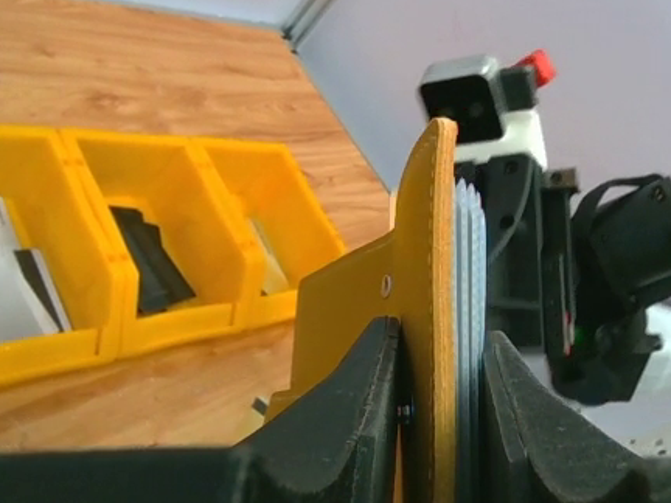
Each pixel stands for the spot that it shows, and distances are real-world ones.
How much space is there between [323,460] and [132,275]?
45.8 cm

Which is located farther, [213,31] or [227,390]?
[213,31]

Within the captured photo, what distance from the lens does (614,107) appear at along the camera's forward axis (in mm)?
824

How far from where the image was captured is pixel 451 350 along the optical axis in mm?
116

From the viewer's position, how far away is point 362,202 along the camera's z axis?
90.7cm

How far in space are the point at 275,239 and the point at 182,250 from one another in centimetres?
11.8

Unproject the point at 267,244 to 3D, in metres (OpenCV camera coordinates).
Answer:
(-0.068, -0.007, 0.732)

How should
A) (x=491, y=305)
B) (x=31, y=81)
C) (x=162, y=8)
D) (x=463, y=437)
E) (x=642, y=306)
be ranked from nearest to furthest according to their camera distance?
(x=463, y=437) → (x=491, y=305) → (x=642, y=306) → (x=31, y=81) → (x=162, y=8)

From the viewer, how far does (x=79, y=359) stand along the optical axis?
0.504m

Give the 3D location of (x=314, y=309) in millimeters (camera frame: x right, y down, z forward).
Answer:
(-5, 17, 200)

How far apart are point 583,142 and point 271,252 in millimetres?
440

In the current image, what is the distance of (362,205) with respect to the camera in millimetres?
900

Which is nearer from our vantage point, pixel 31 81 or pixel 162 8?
pixel 31 81

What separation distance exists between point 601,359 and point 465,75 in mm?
196

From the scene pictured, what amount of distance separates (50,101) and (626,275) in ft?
1.818

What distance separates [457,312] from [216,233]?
1.660ft

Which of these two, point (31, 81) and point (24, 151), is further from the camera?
point (31, 81)

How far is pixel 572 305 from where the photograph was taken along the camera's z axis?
317 mm

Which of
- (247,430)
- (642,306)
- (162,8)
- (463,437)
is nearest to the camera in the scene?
(463,437)

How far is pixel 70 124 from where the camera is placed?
676 millimetres

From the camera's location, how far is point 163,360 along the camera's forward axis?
1.906ft

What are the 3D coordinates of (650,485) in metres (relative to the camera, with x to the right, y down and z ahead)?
(0.017, 0.013, 0.035)

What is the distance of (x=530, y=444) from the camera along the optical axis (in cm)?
7.9
